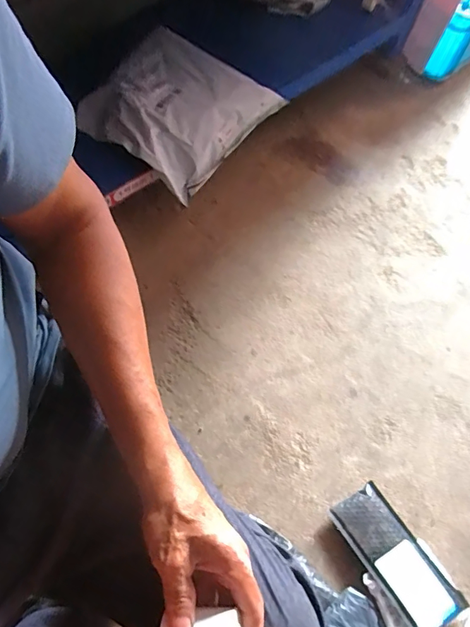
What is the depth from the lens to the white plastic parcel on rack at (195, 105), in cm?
96.9
